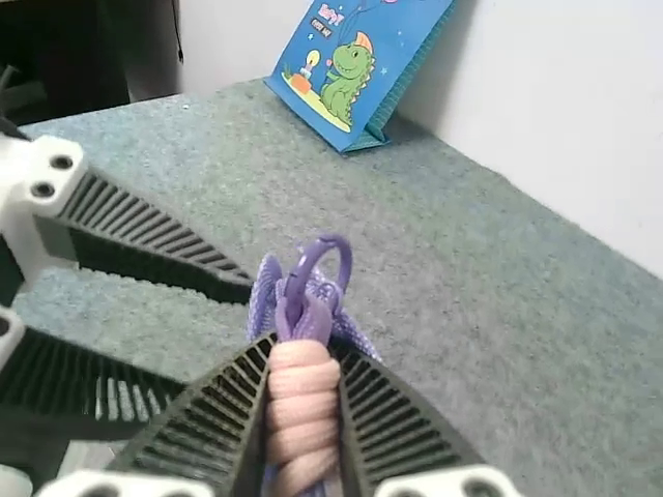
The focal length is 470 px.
Which is closer to the camera if you compare the point at (105, 138) and the point at (212, 321)?
=> the point at (212, 321)
Is the point at (379, 425) nearer to the camera than the point at (83, 178), or the other way round?
=> the point at (379, 425)
Length of the straight line joining the point at (512, 374) and the point at (105, 138)?
=> 47.0 cm
Check whether the distance from the camera to the point at (174, 320) exceeds 50 cm.
=> no
From the camera's point of view, is the point at (512, 374) or the point at (477, 133) farther away?
=> the point at (477, 133)
